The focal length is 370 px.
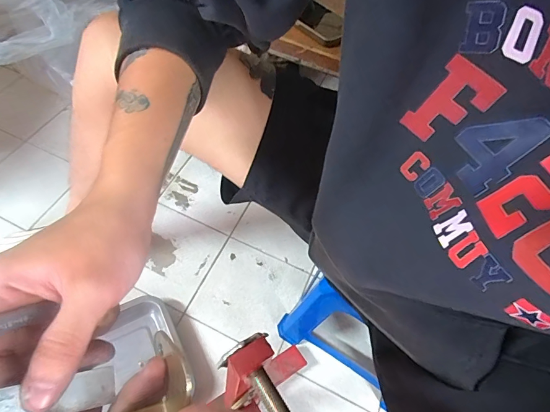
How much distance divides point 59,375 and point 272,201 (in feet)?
1.056

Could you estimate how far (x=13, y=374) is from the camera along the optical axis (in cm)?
17.2

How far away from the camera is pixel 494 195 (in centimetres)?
23.9

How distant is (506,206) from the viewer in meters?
0.228

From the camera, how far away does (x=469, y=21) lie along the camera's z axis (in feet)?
0.738

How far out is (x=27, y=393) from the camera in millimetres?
163

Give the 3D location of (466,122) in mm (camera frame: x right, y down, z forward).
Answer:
(124, -55, 254)

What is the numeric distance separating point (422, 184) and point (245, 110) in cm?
21.1

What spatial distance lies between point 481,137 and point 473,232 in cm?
6.5

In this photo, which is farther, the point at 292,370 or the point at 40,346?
the point at 292,370

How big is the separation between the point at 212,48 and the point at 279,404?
0.320m

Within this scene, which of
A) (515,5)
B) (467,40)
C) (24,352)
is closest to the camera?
(24,352)

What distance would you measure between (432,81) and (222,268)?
64.1cm

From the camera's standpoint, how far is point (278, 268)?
823 mm

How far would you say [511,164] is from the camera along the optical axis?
23.8 cm

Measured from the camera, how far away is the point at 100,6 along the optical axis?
977 mm

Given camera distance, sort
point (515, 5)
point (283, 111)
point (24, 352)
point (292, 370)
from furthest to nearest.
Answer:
point (292, 370)
point (283, 111)
point (515, 5)
point (24, 352)

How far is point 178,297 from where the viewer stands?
2.478ft

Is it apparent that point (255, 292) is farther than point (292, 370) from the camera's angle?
Yes

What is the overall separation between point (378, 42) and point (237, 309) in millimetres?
621

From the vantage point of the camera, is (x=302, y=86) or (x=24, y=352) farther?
(x=302, y=86)

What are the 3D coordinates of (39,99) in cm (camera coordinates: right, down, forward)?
(-72.0, -32.7, 106.7)

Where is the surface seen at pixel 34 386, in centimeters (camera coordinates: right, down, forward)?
(-11.2, 8.4, 16.4)
